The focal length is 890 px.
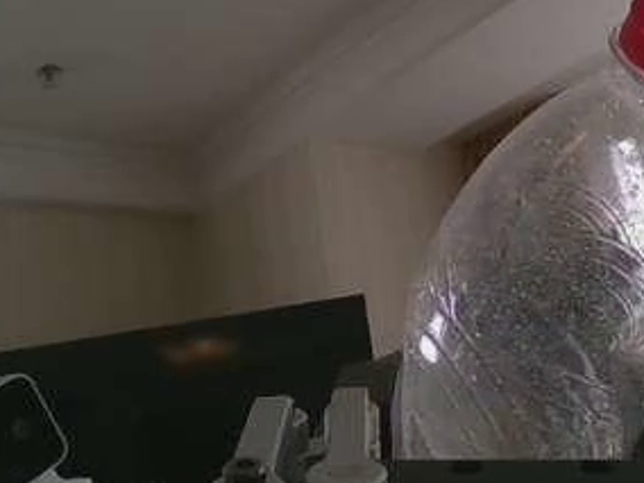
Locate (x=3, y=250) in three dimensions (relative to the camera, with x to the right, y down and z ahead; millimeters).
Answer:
(-1086, 24, 3288)

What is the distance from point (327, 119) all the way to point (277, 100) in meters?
0.29

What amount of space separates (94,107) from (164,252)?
65.0cm

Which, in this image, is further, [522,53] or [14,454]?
[522,53]

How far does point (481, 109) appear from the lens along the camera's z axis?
3.14 metres

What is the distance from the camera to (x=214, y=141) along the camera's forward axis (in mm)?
3593

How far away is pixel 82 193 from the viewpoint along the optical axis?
345.9 centimetres

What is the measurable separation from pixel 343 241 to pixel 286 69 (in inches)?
25.55

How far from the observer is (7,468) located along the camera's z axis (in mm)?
371

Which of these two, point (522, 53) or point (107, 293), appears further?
point (107, 293)

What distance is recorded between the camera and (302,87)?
3121 mm

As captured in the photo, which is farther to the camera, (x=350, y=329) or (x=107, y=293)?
(x=107, y=293)

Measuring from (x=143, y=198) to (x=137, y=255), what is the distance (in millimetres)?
224

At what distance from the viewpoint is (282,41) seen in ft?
9.76

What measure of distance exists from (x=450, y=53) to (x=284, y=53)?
66.3cm

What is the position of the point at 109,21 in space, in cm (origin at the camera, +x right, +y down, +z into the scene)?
(-61.5, -65.1, 269.7)

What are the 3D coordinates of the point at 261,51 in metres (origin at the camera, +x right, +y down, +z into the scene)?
(-0.196, -0.642, 3.013)

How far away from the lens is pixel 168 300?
3.54m

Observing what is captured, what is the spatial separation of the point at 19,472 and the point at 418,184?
10.016ft

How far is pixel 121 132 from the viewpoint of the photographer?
3.50 m

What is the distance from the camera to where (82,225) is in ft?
11.37

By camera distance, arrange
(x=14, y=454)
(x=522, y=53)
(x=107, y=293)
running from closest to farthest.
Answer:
(x=14, y=454)
(x=522, y=53)
(x=107, y=293)

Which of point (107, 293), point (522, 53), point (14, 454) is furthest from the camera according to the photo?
point (107, 293)
